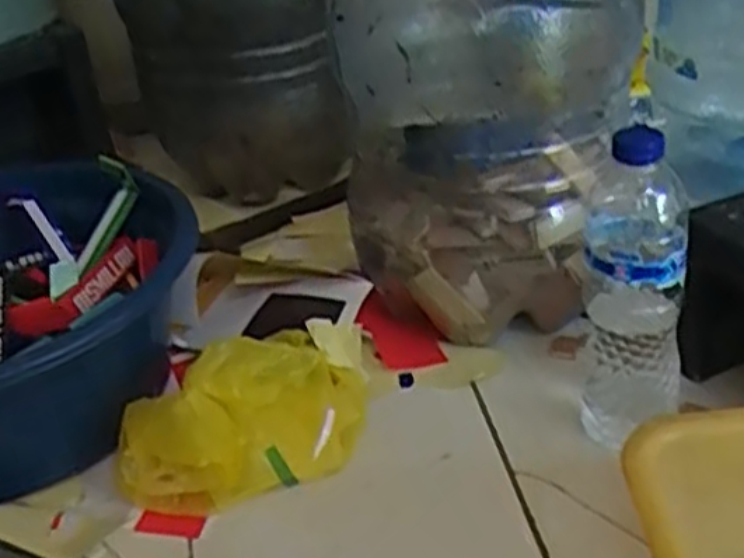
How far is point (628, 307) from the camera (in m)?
0.581
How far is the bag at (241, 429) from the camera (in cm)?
65.4
